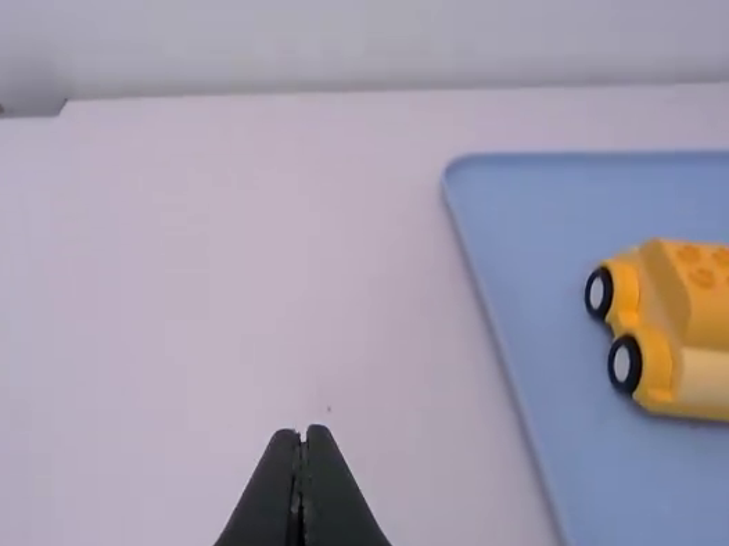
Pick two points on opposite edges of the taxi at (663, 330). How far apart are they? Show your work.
Actual span ≈ 8.4 cm
Opposite edges: (663, 240), (663, 415)
Span in pixels = 415 - 240 = 175 px
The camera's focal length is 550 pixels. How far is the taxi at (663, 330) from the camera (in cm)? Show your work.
Distance from the camera = focal length * actual span / span in pixels = 550 * 8.4 / 175 = 26.4 cm
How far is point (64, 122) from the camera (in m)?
0.49
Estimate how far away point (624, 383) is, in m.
0.26
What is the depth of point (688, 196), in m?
0.39
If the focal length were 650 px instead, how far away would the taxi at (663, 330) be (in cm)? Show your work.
Distance from the camera = focal length * actual span / span in pixels = 650 * 8.4 / 175 = 31.2 cm
